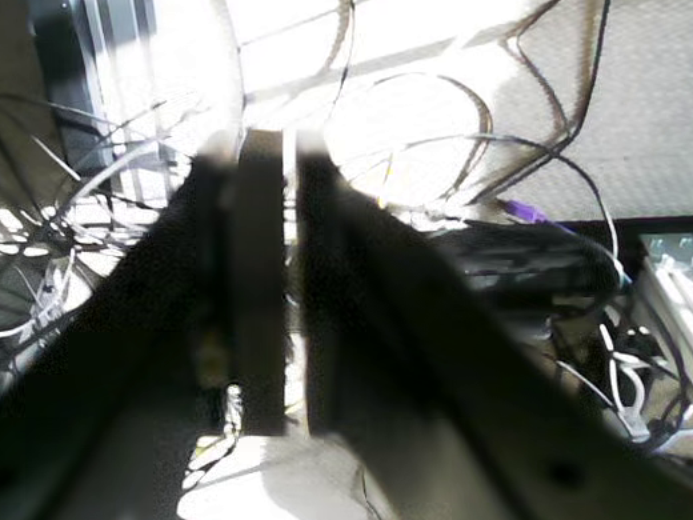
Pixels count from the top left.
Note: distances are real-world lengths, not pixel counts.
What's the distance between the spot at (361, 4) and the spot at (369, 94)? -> Approximately 9.0 centimetres.
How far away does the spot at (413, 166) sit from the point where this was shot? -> Approximately 75.3 centimetres.
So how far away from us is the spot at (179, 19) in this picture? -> Approximately 62.2 centimetres.
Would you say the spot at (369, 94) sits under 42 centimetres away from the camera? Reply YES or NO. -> NO.
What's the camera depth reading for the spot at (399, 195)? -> Approximately 77.8 centimetres.
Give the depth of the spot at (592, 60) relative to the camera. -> Approximately 69.0 centimetres.
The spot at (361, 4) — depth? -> Approximately 63.1 centimetres.
